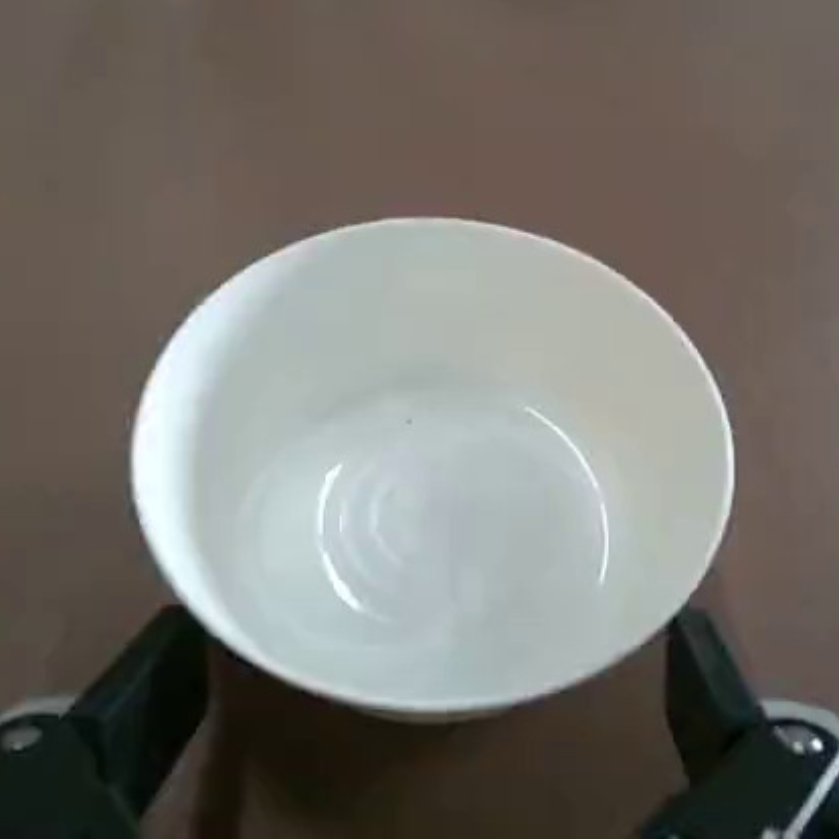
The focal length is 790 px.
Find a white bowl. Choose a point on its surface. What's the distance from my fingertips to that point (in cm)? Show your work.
Where the fingertips would meet: pixel (441, 619), depth ≈ 15.6 cm
White bowl: pixel (435, 470), depth ≈ 19.4 cm
Forward = object depth − fingertip depth = 19.4 − 15.6 = 3.8 cm
Right of the fingertips ≈ -0.3 cm
Down from the fingertips ≈ -2.5 cm
Distance = √(forward² + right² + down²) = √(3.8² + (-0.3)² + (-2.5)²) = 4.6 cm
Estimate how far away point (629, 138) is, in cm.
30.5
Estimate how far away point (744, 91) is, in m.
0.336
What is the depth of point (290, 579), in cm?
17.2
